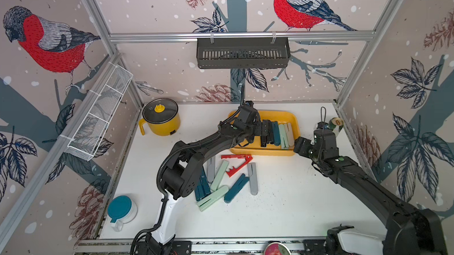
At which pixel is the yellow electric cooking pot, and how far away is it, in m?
(162, 118), 1.100 m
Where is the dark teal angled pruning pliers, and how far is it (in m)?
(242, 181), 0.903 m
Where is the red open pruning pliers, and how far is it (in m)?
(232, 172), 0.940 m
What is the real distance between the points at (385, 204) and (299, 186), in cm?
44.8
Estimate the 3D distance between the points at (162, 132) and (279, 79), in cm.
69.6
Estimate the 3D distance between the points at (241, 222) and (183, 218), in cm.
23.0
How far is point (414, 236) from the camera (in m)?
0.41
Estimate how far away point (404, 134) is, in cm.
77.7
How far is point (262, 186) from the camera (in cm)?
90.6
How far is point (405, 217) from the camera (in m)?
0.42
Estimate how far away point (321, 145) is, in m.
0.66
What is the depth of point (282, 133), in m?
1.06
